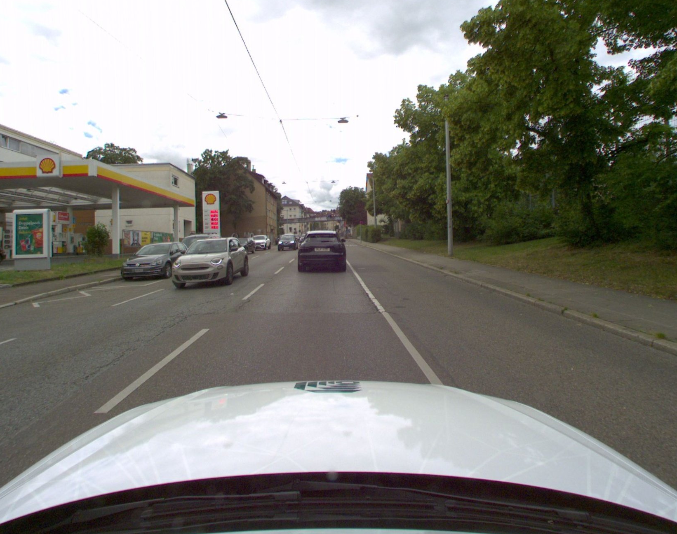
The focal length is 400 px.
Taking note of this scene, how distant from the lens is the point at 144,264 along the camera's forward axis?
15291mm

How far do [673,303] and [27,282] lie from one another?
1790 centimetres

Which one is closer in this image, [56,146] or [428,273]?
[428,273]

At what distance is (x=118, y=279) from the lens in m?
15.6

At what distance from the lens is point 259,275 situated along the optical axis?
14.9 metres

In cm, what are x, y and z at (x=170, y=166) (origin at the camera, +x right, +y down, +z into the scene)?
(-1995, -1173, 4541)

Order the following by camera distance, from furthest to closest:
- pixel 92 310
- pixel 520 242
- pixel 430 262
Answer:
pixel 520 242 → pixel 430 262 → pixel 92 310

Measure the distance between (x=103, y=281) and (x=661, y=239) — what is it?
18.0m

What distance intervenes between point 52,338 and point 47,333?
0.44m

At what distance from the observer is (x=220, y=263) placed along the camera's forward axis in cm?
1265

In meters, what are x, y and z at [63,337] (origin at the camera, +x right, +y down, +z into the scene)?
(-4.47, 1.12, 6.42)

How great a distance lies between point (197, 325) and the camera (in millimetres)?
6946

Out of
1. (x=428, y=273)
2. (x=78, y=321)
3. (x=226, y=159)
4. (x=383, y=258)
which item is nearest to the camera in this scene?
(x=78, y=321)

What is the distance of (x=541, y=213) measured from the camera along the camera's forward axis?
21.0m

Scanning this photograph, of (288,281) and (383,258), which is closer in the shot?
(288,281)

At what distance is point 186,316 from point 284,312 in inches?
75.3

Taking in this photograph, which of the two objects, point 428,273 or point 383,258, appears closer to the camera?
point 428,273

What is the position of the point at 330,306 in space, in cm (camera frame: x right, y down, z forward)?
(-21, 81, 854)

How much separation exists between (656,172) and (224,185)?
202 ft

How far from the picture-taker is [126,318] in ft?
25.4

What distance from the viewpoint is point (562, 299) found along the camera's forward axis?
8.25 m

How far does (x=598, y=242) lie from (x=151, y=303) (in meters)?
14.4

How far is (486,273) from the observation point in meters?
13.0
